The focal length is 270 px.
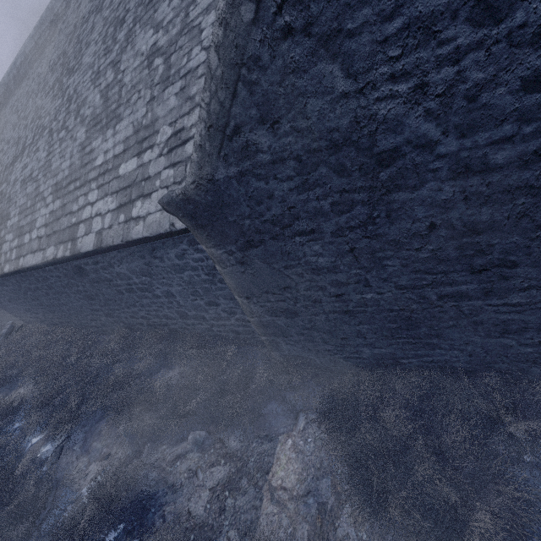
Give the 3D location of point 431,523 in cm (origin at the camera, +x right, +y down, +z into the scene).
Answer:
(141, 222, 237)

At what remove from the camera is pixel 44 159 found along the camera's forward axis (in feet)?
23.2

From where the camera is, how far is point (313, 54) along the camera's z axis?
5.84ft

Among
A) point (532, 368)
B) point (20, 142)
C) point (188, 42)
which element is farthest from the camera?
point (20, 142)

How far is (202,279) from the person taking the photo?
14.8 ft

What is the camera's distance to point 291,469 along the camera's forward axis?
3299 mm

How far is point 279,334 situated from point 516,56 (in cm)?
345

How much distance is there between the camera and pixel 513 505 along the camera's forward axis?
2.18 m

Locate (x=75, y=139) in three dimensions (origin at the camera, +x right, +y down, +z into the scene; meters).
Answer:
(-4.35, -2.92, 6.04)

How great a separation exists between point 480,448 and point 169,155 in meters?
5.04

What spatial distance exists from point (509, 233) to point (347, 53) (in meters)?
1.78

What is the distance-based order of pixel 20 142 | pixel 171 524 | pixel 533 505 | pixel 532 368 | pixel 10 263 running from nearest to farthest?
pixel 533 505 → pixel 532 368 → pixel 171 524 → pixel 10 263 → pixel 20 142

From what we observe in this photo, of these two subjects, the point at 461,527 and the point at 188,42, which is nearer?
the point at 461,527

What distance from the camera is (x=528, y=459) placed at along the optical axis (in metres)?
2.56

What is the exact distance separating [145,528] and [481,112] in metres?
5.51

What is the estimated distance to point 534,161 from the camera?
176 centimetres

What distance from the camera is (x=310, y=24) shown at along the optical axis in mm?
1691

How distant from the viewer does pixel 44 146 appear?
7.20m

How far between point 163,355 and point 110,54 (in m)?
6.44

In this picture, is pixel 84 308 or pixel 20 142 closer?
pixel 84 308

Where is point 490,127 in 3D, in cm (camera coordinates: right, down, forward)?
(140, -91, 172)

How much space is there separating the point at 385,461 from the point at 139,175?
16.5 feet

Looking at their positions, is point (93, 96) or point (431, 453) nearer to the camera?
point (431, 453)
